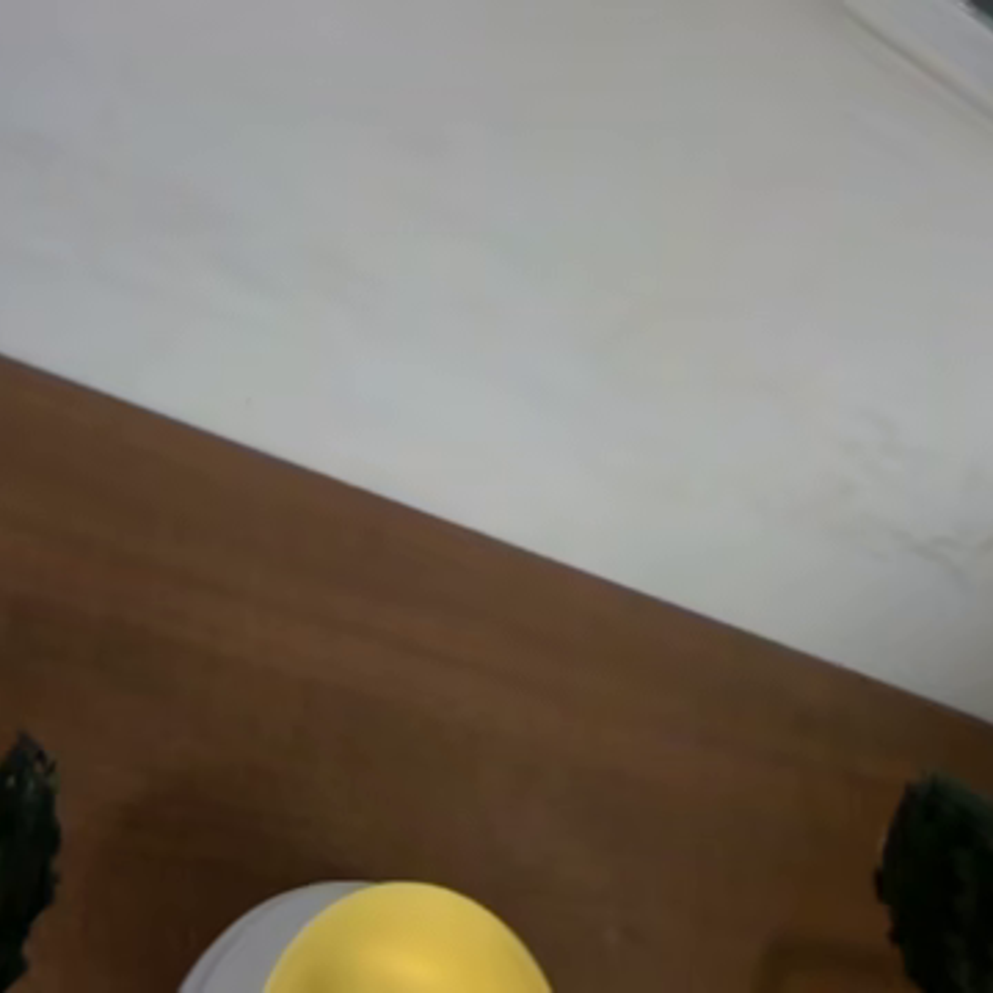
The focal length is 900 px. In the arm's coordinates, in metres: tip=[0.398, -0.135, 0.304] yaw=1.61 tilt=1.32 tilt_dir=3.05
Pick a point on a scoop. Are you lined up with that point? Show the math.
Scoop: at (404, 944)
Spot straight below the gripper: below the image
Gap right in the image: about 0.099 m
Gap up in the image: about 0.088 m
Image right, in the arm's axes = (cos(yaw), sin(yaw)) = (cos(1.61), sin(1.61)) = (-0.039, 0.999)
Image up, in the arm's axes = (-sin(yaw), cos(yaw)) = (-0.999, -0.039)
Move = gap right * image right + gap up * image up = 0.099 * (-0.039, 0.999) + 0.088 * (-0.999, -0.039) = (-0.092, 0.095) m
New position = tip + move = (0.398, -0.135) + (-0.092, 0.095) = (0.306, -0.040) m
Length of the move = sqrt((-0.092)^2 + 0.095^2) = 0.132 m
Lined up (within 0.02 m)? 0.132 >= 0.02, so no
